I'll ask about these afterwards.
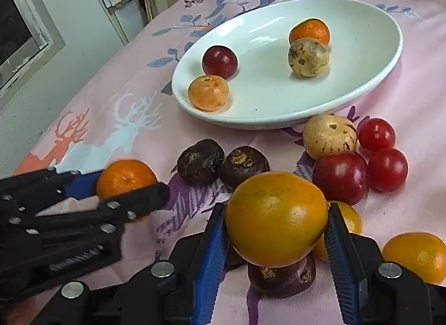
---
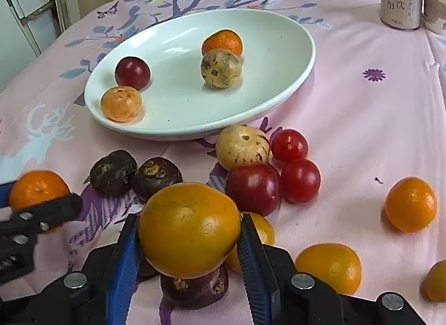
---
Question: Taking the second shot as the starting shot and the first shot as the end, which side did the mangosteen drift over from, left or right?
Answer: left

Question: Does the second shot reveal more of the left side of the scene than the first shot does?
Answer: no

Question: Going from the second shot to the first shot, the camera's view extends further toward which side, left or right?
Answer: left

